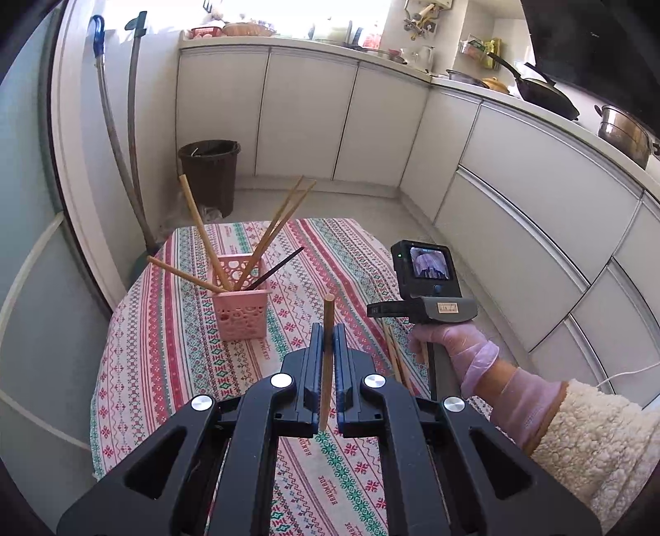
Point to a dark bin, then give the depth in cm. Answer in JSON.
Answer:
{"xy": [210, 172], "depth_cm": 82.9}

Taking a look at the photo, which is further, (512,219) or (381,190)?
(381,190)

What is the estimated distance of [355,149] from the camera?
1192 millimetres

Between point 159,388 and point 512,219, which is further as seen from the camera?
point 512,219

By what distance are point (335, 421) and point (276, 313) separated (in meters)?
0.193

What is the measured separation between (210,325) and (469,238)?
0.973 metres

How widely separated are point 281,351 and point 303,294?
11.7cm

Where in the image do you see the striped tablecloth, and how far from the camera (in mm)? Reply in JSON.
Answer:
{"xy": [173, 350], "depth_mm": 303}

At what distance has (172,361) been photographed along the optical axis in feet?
0.952

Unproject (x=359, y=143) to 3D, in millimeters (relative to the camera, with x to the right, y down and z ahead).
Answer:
(151, -639, 1174)

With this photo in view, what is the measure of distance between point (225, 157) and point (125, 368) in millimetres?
805

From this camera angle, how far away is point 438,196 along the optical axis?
1.094m

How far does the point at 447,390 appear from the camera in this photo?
0.235 meters

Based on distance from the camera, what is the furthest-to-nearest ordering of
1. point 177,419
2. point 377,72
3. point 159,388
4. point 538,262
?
point 377,72 → point 538,262 → point 159,388 → point 177,419

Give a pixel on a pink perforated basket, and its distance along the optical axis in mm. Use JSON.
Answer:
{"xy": [241, 308], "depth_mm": 299}

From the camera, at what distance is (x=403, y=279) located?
0.300 metres

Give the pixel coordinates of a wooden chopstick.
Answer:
(326, 371)

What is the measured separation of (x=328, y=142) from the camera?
1.137 meters

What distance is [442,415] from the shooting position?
0.205ft

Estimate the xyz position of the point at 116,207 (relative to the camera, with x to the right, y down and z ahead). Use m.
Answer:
(-0.578, -0.167, 0.492)

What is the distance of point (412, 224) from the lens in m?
1.284
